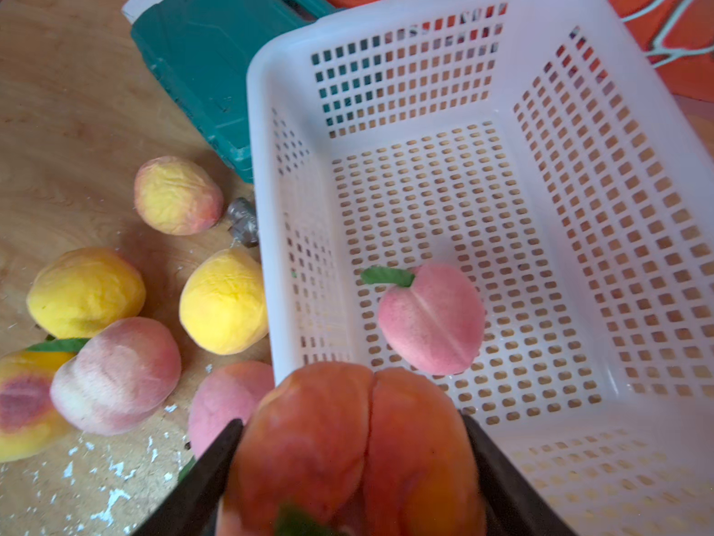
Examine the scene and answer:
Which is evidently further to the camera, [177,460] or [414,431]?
[177,460]

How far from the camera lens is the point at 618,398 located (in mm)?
237

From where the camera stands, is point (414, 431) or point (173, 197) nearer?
point (414, 431)

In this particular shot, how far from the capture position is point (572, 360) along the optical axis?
250mm

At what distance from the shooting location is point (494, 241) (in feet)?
0.944

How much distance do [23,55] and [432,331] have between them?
0.670 meters

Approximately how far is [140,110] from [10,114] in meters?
0.196

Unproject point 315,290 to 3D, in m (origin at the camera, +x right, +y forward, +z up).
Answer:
(-0.031, 0.224, -0.015)

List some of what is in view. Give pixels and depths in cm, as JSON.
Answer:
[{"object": "orange peach", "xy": [325, 466], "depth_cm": 6.7}, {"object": "orange-red blushed toy peach", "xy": [348, 447], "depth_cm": 6.9}, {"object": "pale pinkish-white perforated plastic basket", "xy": [703, 323], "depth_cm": 18.6}]

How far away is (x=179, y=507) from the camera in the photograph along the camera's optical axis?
0.207 ft

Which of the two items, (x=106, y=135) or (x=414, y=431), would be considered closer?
(x=414, y=431)

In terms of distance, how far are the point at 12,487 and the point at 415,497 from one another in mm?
402

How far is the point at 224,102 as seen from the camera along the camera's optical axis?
0.963 feet

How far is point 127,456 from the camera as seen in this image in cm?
26.8

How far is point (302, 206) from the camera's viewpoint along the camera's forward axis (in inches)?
9.69

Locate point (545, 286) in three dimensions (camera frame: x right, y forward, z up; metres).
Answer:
(0.164, 0.268, -0.014)

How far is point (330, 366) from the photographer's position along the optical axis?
83 mm

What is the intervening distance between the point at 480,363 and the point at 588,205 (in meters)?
0.145
